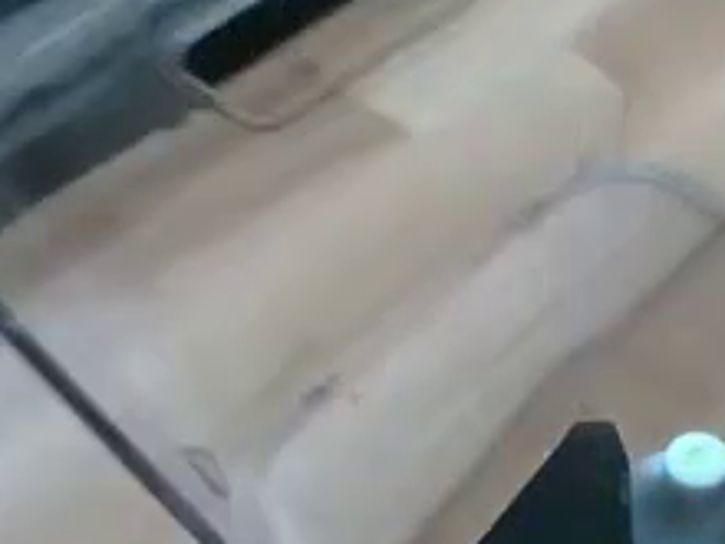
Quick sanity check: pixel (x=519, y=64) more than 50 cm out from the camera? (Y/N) N
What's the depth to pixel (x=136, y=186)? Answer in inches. Pixel (x=136, y=186) sits about 11.1 in away.
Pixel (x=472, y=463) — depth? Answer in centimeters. Somewhere near 22.8 cm.
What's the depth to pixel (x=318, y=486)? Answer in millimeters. Close to 229 mm.
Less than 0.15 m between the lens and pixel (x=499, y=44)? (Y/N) N
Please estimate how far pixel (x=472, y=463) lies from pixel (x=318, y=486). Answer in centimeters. Around 3.2 cm, point to point.
